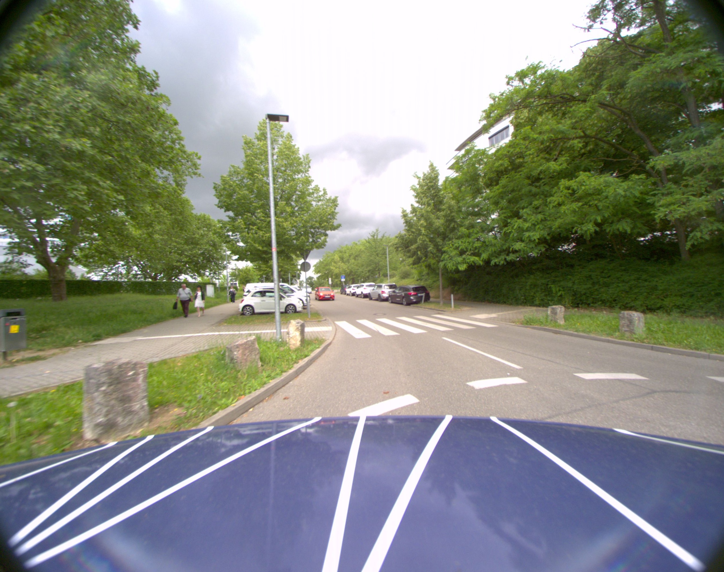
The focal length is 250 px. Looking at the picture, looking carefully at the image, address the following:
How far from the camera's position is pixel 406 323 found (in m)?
11.4

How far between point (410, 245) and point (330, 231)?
584 cm

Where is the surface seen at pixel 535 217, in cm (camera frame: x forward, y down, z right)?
(1283, -358, 869)

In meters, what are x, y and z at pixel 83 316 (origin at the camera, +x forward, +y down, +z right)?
(11.24, 1.22, -12.37)

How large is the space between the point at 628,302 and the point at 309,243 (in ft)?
43.7

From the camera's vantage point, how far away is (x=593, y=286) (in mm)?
10912

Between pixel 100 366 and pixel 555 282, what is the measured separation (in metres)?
16.4

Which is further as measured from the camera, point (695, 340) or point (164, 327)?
point (164, 327)

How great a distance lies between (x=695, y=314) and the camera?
27.2 feet

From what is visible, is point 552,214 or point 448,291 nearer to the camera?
point 552,214

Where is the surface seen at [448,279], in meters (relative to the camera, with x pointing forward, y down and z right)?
(19.81, -0.75, 6.62)

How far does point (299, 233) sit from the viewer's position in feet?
36.8

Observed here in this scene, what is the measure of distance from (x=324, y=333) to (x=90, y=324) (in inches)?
373

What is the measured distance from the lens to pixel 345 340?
8.10 meters

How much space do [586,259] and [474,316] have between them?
5911mm

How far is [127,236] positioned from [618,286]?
32.5 m

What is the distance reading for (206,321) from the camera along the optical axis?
12.5m

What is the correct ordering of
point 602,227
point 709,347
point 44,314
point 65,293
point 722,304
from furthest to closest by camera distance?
point 65,293, point 44,314, point 602,227, point 722,304, point 709,347

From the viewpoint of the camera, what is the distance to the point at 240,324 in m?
11.4

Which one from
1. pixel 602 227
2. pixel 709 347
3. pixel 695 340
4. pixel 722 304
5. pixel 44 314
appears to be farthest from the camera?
pixel 44 314

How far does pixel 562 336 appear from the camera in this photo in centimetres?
775

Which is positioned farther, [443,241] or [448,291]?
[448,291]

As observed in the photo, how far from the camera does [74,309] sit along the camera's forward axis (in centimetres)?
1205
